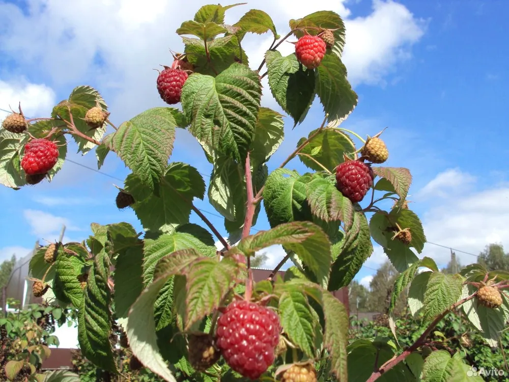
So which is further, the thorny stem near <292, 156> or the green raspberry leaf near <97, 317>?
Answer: the thorny stem
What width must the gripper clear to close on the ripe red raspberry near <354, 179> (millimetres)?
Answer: 20 mm
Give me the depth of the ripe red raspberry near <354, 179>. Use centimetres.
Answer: 39.0 cm
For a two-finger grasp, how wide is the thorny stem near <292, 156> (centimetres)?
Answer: 0.3 cm
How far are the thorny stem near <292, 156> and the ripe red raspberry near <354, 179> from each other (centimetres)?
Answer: 6.8 cm
